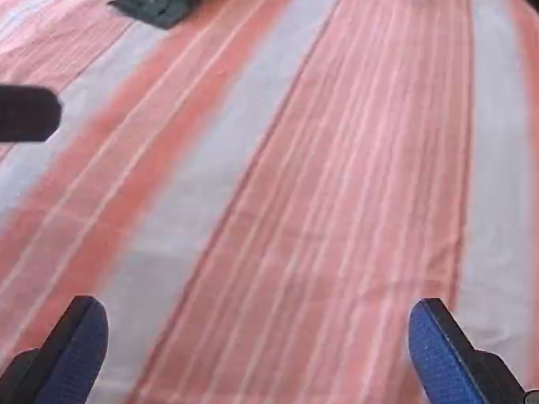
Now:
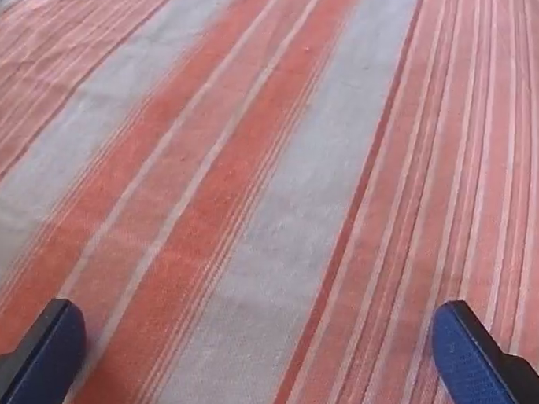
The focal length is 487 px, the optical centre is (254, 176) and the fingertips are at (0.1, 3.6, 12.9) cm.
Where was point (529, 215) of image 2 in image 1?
[385, 189]
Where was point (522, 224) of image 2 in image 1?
[379, 195]
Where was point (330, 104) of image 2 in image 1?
[233, 113]
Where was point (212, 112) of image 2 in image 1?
[141, 125]
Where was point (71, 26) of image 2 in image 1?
[40, 63]
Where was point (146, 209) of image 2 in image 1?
[87, 196]
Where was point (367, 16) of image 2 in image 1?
[277, 41]
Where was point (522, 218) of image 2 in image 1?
[380, 191]
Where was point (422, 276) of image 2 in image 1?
[290, 238]
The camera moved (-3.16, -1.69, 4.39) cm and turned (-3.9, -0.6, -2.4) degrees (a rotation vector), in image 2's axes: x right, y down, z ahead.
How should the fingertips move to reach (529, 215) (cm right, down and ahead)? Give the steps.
In image 1: (385, 189)
Lens distortion: too large to triangulate
Depth: about 12.8 cm
Right of the camera: about 8.2 cm
Down from the camera: about 1.2 cm
Offset = (right, down, depth) - fingertips = (8.2, 1.2, 12.8) - (0.1, 3.6, 12.9) = (8.1, -2.4, -0.1) cm
Between the fingers? no
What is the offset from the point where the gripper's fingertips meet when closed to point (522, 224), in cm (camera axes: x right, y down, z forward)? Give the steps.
In image 1: (379, 195)
Lens distortion: too large to triangulate
Depth: about 12.6 cm
Right of the camera: about 7.8 cm
Down from the camera: about 1.4 cm
Offset = (right, down, depth) - fingertips = (7.8, 1.4, 12.6) - (0.1, 3.6, 12.9) = (7.7, -2.2, -0.3) cm
Between the fingers? no
